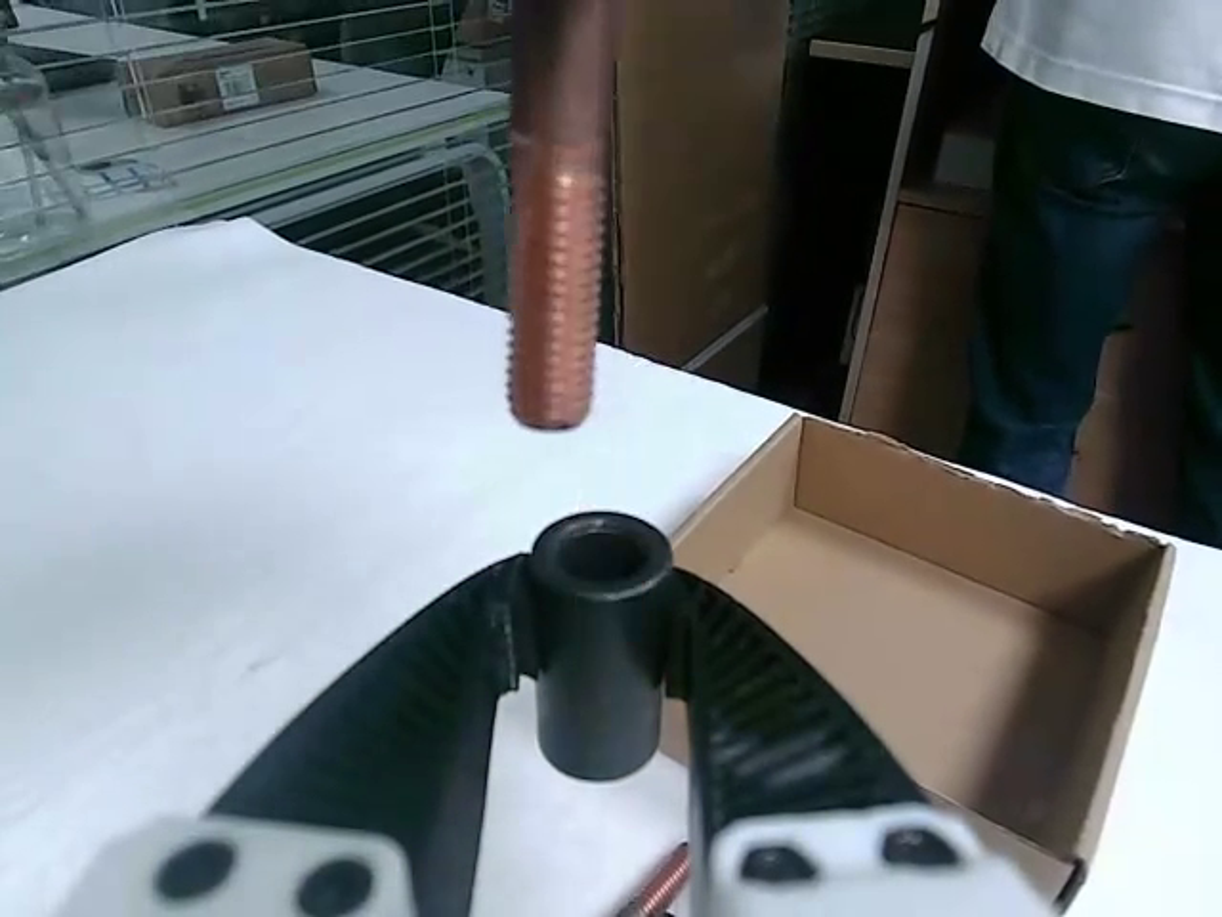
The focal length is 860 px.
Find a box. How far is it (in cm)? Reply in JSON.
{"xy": [982, 616], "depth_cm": 36.1}
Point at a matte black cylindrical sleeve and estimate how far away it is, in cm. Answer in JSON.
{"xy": [600, 564], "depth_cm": 12.7}
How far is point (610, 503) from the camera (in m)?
0.41
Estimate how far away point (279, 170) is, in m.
0.86
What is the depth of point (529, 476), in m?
0.43
